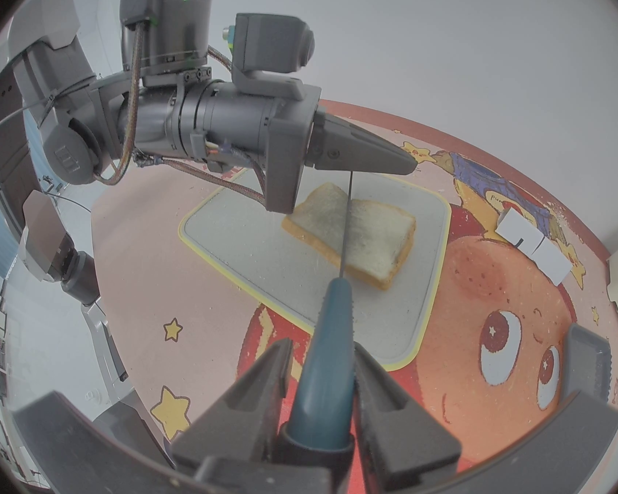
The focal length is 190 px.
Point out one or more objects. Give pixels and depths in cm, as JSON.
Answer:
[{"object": "knife", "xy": [345, 220], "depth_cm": 15.8}]

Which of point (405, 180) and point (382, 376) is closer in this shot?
point (382, 376)

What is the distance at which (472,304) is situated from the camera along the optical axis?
126 mm

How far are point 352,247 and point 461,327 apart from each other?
112mm

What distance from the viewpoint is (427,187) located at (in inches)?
8.21

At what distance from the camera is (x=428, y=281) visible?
0.453ft

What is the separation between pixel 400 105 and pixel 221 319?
0.496 meters

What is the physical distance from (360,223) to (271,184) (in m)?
0.091

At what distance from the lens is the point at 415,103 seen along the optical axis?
30.5 cm

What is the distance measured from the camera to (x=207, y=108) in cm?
8.4

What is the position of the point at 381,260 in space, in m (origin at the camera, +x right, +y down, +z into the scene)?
(0.054, 0.011, 0.136)

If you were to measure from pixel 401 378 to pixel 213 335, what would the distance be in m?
0.141

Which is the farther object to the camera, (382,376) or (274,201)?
(274,201)

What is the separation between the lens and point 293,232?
162mm

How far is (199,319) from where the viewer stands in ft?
0.454

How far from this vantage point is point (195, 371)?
0.380ft

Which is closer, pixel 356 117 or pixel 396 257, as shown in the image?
pixel 396 257

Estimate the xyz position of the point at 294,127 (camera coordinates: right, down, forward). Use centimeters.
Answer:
(-0.6, -4.7, 6.7)
